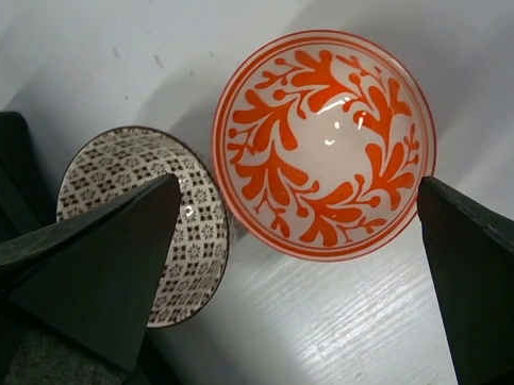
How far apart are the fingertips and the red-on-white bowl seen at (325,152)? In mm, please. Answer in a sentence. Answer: From the fingertips, the distance to the red-on-white bowl seen at (325,152) comes to 114 mm.
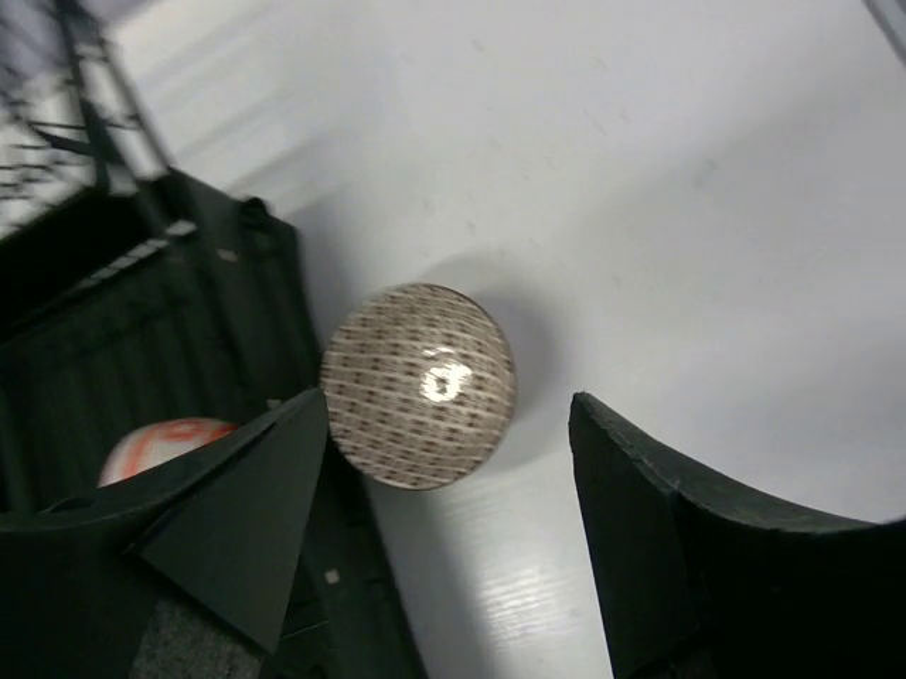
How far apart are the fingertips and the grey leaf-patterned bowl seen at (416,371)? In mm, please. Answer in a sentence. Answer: From the fingertips, the distance to the grey leaf-patterned bowl seen at (416,371) comes to 212 mm.
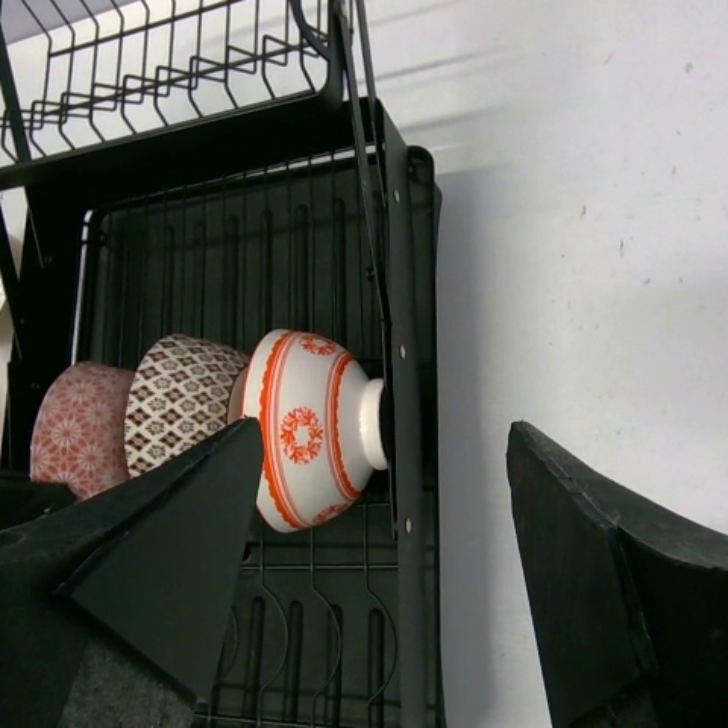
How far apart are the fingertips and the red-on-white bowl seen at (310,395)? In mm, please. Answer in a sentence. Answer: From the fingertips, the distance to the red-on-white bowl seen at (310,395) comes to 152 mm.
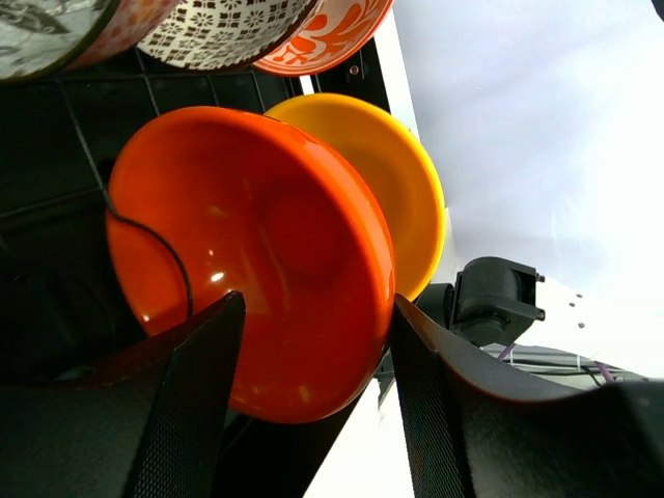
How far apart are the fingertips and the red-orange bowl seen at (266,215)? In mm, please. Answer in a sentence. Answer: From the fingertips, the distance to the red-orange bowl seen at (266,215) comes to 41 mm.
